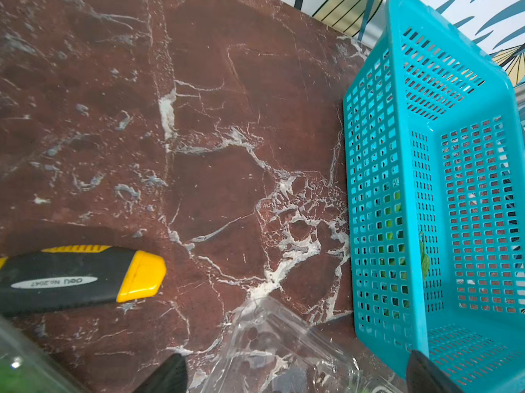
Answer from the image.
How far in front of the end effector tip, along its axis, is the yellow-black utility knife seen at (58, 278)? 5.7 centimeters
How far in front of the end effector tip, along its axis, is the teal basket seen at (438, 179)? 32.8 centimeters
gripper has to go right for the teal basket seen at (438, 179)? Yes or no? yes
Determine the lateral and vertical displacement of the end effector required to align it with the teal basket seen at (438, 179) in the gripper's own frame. 23.0 centimeters to the right, then 4.3 centimeters down
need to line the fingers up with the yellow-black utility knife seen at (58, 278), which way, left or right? left
